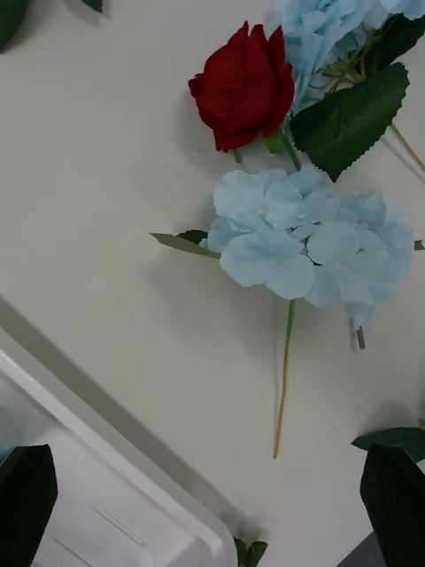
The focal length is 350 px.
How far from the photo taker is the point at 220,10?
0.986 ft

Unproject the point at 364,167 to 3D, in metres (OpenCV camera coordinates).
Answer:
(0.151, -0.114, 0.339)

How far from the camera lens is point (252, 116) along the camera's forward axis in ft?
0.87

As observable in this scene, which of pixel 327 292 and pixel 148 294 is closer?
pixel 327 292

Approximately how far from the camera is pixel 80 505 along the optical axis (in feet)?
1.09

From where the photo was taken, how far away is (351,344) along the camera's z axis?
1.190 feet

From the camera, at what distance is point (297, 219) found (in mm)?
253

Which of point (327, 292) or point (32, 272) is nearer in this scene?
point (327, 292)

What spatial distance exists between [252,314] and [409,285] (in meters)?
0.17

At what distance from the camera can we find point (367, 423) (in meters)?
0.38

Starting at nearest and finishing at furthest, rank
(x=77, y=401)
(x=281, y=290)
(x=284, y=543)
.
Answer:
(x=281, y=290)
(x=77, y=401)
(x=284, y=543)

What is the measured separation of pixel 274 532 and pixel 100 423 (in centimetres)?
24.0

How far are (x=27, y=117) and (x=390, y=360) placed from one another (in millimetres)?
421

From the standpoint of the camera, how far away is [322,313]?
35.3 centimetres

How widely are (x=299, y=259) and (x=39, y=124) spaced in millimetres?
243

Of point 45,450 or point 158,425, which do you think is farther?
point 158,425

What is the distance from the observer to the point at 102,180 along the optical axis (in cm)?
30.4

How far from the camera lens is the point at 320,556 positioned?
39.3 centimetres

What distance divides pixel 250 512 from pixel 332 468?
0.10 m

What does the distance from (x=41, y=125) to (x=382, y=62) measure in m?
0.30

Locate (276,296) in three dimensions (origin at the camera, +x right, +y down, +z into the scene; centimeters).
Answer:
(6.5, 1.2, 34.3)

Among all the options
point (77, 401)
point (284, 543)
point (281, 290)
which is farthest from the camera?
point (284, 543)

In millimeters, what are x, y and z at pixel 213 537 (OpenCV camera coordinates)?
(3, 237, 321)
